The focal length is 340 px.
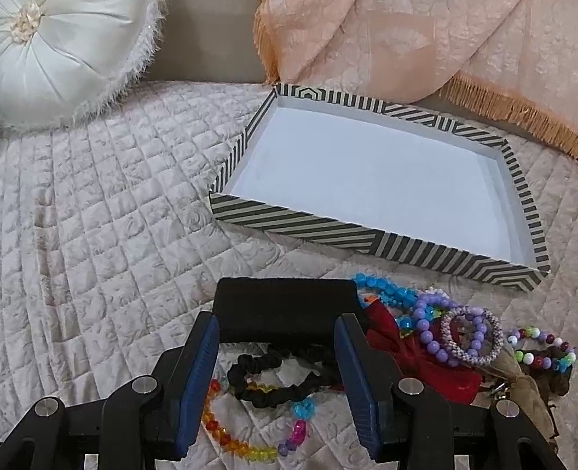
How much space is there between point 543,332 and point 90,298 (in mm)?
407

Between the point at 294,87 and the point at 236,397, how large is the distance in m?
0.377

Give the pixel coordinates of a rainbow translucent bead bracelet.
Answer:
[247, 438]

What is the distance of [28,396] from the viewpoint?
0.611ft

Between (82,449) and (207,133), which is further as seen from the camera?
(207,133)

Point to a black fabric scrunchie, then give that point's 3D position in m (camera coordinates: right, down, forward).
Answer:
(279, 378), at (-0.006, 0.099, 0.220)

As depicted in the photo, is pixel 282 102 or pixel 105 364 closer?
pixel 105 364

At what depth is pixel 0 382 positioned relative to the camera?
187 millimetres

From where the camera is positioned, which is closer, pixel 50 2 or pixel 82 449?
pixel 82 449

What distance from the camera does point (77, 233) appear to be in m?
0.294

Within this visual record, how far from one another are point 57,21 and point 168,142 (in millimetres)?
277

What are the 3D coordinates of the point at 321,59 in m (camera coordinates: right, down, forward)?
(0.051, -0.269, 0.469)

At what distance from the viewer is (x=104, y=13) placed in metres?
0.344

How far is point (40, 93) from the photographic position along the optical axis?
367 millimetres

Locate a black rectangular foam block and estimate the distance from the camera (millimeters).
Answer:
[285,309], 221 millimeters

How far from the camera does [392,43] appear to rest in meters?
0.420

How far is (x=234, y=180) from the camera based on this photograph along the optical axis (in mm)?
337

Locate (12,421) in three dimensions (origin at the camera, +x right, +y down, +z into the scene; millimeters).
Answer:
(-223, 150, 172)

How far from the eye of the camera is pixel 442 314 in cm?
23.6
